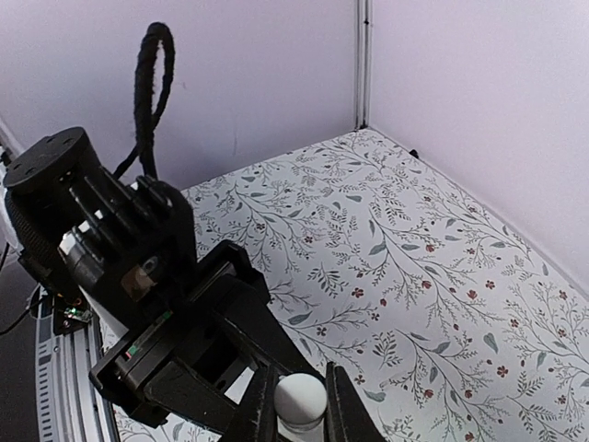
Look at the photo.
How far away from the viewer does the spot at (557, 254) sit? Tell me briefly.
Depth: 429 millimetres.
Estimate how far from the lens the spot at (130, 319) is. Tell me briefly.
Looks like 85 millimetres.
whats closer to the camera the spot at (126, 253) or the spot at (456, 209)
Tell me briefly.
The spot at (126, 253).
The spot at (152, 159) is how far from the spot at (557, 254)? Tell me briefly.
About 625 millimetres.
